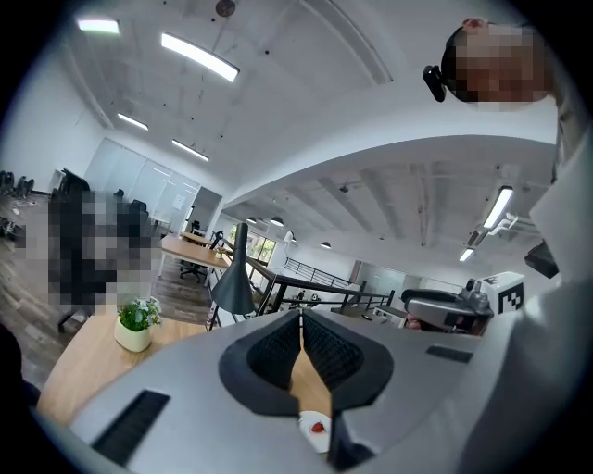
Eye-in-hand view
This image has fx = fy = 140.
What depth would a depth sensor at the camera report for point (184, 205)?
a: 2.05 meters
b: 3.84 meters

b

Point (411, 234) to point (171, 264), how far?
a: 3.64 meters
b: 6.98 meters
c: 1.90 meters

b

Distance of point (412, 297) relative to point (356, 278)?
a: 0.88 meters
b: 1.74 meters
c: 3.45 meters
d: 6.81 meters

d

Let me know the depth of point (171, 264).
a: 2.52 meters
b: 7.16 meters
c: 5.05 meters
d: 3.57 meters

a

Which sits in front relative to the camera, point (235, 168) or point (412, 297)?
a: point (235, 168)
b: point (412, 297)

b

How far from the camera would you say point (411, 234) is?
a: 2.17 meters
b: 1.16 meters
c: 4.04 meters

c

Taking depth into account, what's the distance between point (184, 205) and point (235, 168)?
a: 1.37 meters
b: 0.55 meters
c: 0.87 meters
d: 2.16 meters

d

i need the depth for point (403, 268)
a: 4.82 meters
b: 7.91 meters
c: 12.98 meters

a

